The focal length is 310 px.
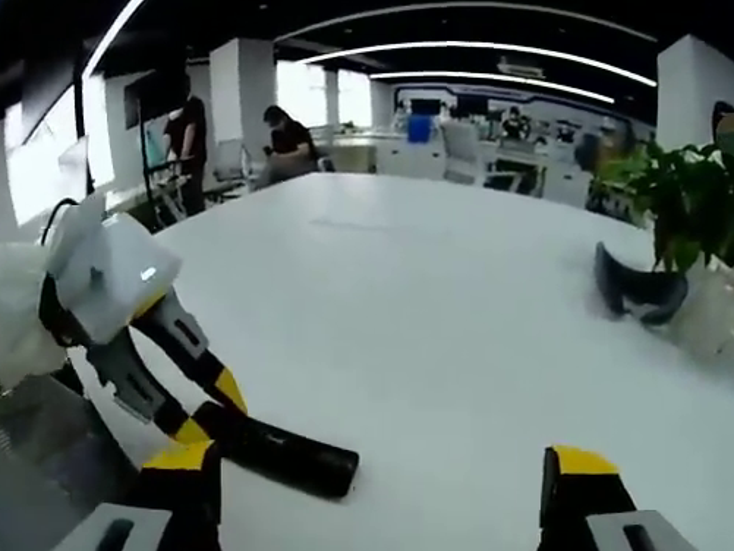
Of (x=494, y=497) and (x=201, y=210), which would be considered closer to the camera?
(x=494, y=497)

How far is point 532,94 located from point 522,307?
578.7 cm

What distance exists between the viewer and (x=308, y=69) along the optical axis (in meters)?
4.333

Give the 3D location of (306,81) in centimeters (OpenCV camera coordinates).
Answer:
(-102.2, -326.3, 438.0)

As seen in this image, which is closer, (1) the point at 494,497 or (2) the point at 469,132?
(1) the point at 494,497

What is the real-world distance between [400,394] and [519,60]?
5.765 m

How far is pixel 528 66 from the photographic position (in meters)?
3.824

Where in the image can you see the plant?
(692, 210)

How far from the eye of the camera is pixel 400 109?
5496mm

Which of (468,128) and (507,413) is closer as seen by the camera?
(507,413)

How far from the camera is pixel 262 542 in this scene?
141mm

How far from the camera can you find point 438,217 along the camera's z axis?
0.709 meters

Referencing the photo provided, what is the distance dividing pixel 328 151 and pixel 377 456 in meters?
3.163

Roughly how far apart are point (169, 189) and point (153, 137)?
0.502 m

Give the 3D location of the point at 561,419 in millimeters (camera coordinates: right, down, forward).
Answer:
(177, 128, 218)

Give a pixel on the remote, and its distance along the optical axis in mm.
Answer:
(282, 459), 192 mm

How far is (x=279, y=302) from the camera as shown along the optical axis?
16.03 inches

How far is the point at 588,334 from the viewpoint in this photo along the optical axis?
1.039 ft

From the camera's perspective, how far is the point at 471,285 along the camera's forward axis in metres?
0.433
